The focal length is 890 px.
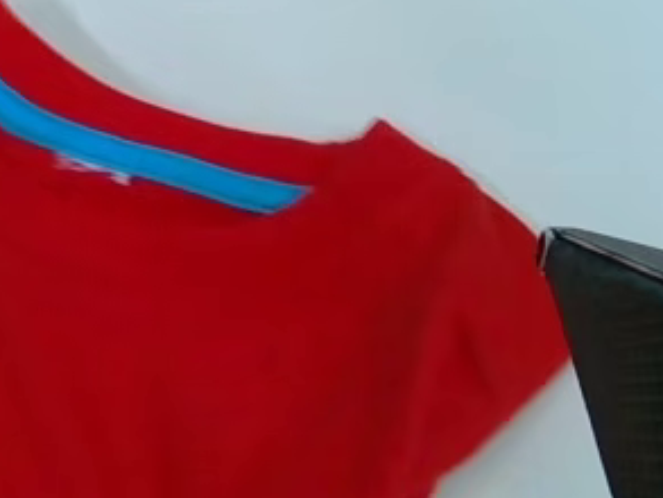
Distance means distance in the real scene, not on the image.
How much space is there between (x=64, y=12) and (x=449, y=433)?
157 mm

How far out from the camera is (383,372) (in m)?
0.188

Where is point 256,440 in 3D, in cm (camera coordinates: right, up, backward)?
(-1.6, -3.9, -18.4)

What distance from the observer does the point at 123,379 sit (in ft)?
0.619

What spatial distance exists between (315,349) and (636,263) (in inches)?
4.34

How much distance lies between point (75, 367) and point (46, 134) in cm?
5.9

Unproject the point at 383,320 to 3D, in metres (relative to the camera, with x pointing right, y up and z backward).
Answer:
(0.010, -0.015, -0.194)

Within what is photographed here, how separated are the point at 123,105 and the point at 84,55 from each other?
0.034 metres

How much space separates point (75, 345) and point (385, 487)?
0.071 m

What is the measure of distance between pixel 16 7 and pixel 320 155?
4.16 inches

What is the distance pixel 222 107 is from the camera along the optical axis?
0.232 meters

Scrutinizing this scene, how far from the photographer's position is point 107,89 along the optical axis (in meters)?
0.218

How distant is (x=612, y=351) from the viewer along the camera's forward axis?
3.68 inches

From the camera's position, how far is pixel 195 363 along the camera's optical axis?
0.193m

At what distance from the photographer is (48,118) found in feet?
0.694

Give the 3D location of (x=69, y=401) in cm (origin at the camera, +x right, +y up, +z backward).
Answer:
(-5.5, -3.2, -18.4)

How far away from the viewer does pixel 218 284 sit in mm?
202

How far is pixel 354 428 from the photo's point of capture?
18.3cm
